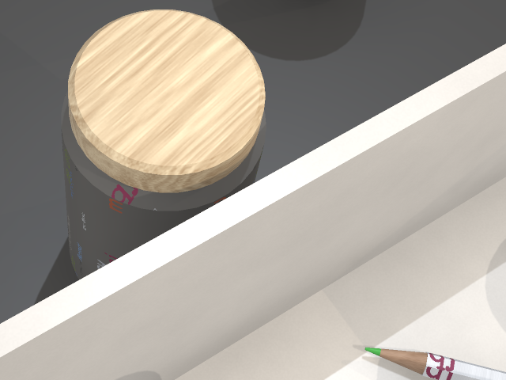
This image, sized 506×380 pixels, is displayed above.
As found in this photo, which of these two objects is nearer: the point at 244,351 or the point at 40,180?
the point at 244,351

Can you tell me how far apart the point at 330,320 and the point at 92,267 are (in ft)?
0.317

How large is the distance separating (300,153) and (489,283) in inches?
3.72

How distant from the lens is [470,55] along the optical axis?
49.9 centimetres

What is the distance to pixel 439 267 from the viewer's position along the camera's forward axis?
0.443 m

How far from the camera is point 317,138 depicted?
469 mm

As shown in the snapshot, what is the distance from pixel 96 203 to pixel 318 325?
0.119 metres

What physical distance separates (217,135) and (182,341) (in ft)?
0.273

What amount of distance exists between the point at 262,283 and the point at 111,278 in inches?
3.46

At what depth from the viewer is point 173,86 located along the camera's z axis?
0.333 metres

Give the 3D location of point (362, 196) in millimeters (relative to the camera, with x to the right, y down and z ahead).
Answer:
(36, 2, 363)

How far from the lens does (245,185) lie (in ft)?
1.149

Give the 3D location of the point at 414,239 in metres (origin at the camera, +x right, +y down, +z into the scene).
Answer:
(0.066, 0.020, 0.448)

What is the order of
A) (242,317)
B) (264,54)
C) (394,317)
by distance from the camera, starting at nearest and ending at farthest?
1. (242,317)
2. (394,317)
3. (264,54)

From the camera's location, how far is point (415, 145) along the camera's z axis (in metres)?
0.353

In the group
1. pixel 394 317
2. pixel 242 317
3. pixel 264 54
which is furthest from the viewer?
pixel 264 54

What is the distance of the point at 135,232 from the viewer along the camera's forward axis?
35.0cm

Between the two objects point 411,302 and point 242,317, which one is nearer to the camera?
point 242,317

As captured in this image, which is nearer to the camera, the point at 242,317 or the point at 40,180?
the point at 242,317

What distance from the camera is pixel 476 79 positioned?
1.128 feet

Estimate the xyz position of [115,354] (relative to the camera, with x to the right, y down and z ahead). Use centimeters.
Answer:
(-4.2, 5.1, 34.0)

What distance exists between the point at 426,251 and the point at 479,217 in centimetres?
2.9

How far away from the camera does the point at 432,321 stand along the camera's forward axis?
0.432m
